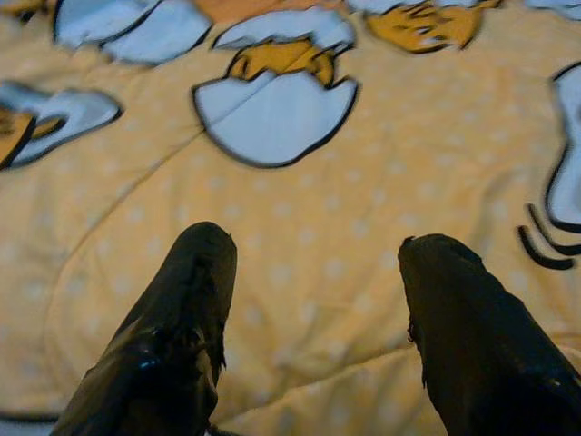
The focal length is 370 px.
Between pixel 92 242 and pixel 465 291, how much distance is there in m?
0.225

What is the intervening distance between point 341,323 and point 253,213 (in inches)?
3.62

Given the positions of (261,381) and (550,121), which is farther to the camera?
(550,121)

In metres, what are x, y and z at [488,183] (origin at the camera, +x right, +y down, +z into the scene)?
(0.128, -0.020, 0.237)

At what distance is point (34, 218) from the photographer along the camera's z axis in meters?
0.233

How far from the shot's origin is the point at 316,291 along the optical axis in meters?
0.212

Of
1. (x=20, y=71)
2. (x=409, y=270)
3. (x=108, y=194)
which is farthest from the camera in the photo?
(x=20, y=71)

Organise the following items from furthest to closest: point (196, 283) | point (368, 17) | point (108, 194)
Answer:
point (368, 17), point (108, 194), point (196, 283)

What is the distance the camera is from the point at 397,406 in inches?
7.24

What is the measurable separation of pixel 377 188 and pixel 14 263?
0.751 feet

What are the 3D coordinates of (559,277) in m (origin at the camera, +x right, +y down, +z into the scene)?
(0.152, 0.035, 0.207)

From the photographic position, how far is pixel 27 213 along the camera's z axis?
9.20 inches

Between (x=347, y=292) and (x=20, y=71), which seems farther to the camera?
(x=20, y=71)

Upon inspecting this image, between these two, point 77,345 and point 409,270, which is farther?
point 77,345

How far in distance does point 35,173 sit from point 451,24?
40.5 centimetres

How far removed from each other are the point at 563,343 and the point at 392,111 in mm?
186

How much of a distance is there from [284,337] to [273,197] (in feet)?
0.314

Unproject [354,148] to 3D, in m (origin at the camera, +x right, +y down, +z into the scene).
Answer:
(0.047, -0.049, 0.271)

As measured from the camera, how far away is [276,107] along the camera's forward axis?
292 mm

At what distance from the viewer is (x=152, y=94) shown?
1.022ft

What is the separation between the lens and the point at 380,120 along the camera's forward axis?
27.9 cm

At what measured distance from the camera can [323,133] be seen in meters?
0.280

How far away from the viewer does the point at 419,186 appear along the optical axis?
24.3 centimetres
